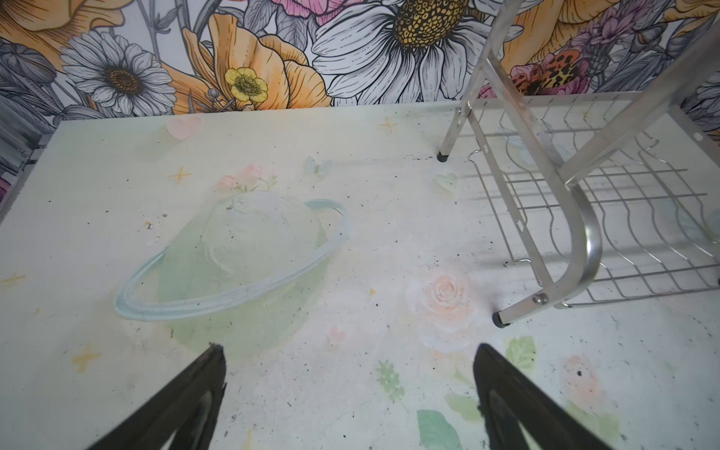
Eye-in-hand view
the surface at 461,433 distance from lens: 9 in
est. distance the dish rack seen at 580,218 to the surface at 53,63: 24 in
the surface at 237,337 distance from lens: 10 in
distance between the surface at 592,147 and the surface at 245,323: 13 in
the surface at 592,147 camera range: 7 in
